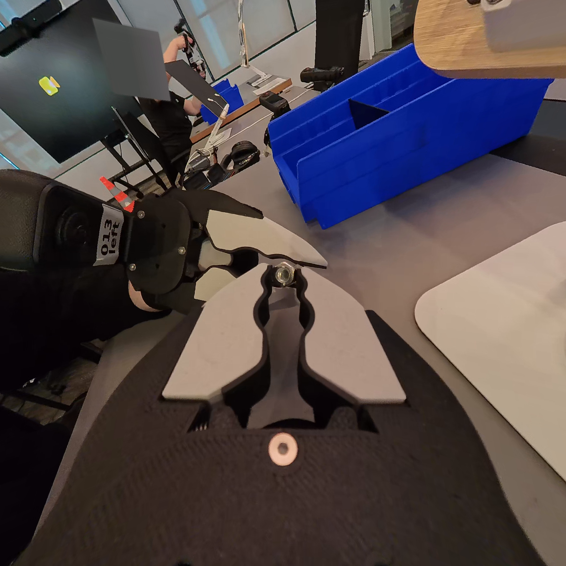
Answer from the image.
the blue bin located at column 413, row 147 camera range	26.1 centimeters
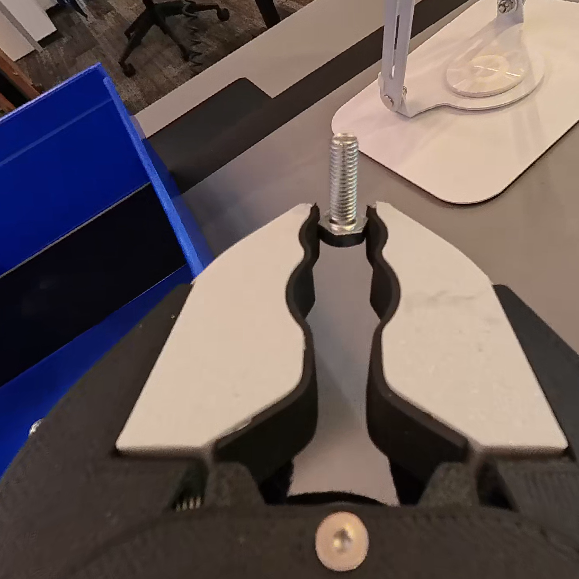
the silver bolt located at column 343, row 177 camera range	11.1 centimeters
